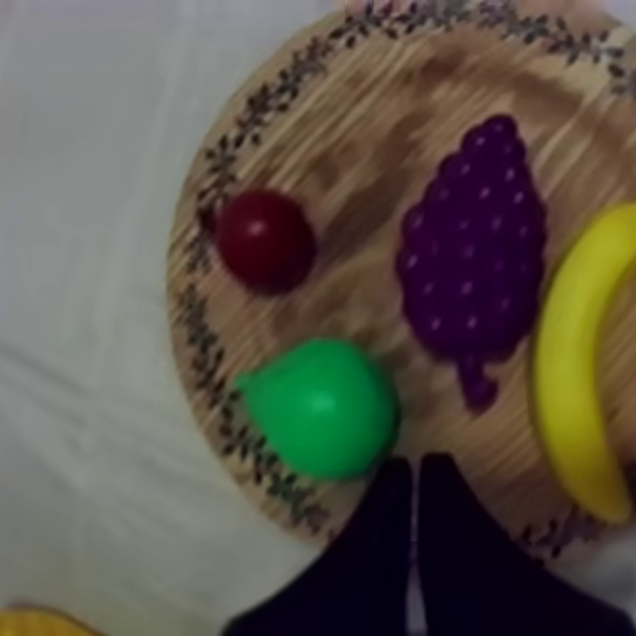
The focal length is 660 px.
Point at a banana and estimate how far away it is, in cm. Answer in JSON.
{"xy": [586, 372], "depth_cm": 28.9}
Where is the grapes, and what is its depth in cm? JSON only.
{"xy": [474, 254], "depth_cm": 28.5}
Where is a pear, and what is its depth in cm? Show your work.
Location: (327, 406)
Edge pixels: (291, 348), (361, 476)
Span in the image = √((361 - 291)² + (476 - 348)²) = 146 px
True span ≈ 7.1 cm
Distance from the camera = focal length · true span / span in the image = 660 · 7.1 / 146 = 32.1 cm
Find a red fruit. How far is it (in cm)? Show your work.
Location: (264, 237)
Edge pixels: (224, 262), (307, 221)
Span in the image = √((307 - 224)² + (262 - 221)²) = 93 px
True span ≈ 4.8 cm
Distance from the camera = focal length · true span / span in the image = 660 · 4.8 / 93 = 34.1 cm
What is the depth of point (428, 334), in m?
0.297
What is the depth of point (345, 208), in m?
0.359
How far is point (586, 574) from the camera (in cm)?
32.0
